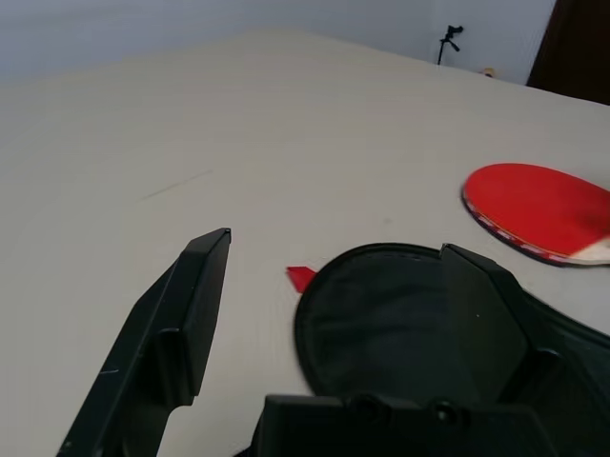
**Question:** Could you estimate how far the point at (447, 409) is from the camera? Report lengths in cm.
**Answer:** It's roughly 6.0 centimeters from the lens.

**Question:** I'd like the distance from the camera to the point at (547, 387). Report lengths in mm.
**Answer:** Somewhere near 78 millimeters.

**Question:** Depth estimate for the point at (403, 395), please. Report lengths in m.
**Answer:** 0.236 meters, roughly.

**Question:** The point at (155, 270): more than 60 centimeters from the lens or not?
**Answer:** No

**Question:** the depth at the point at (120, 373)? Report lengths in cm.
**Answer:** Looks like 6.7 centimeters.

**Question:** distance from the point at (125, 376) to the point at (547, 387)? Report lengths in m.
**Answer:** Best guess: 0.083 meters.

